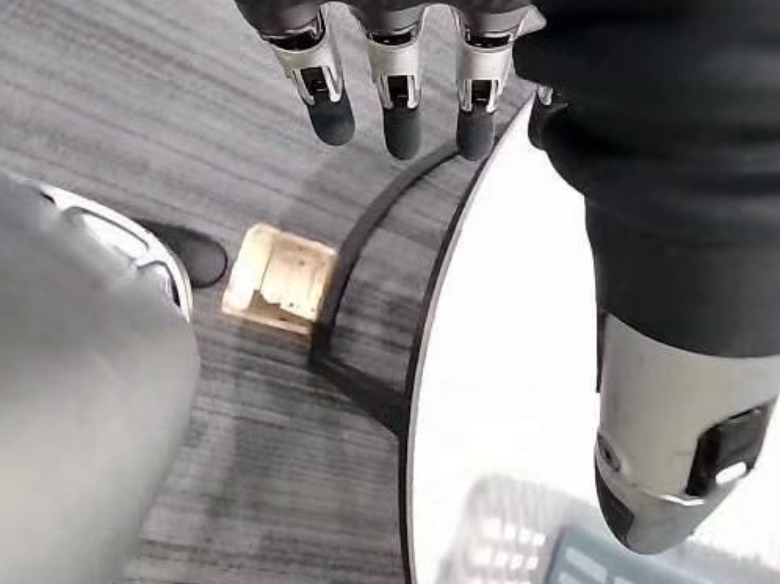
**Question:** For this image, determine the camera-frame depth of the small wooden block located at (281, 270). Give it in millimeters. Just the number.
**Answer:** 582

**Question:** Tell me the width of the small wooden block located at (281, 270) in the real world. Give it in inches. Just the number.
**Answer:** 4

